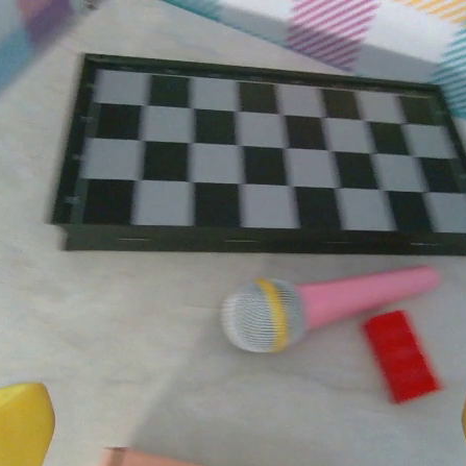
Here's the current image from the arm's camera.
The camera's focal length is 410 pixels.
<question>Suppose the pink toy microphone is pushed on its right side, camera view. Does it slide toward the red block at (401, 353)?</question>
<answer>No</answer>
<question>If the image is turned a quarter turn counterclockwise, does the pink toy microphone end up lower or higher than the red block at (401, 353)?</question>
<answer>Lower</answer>
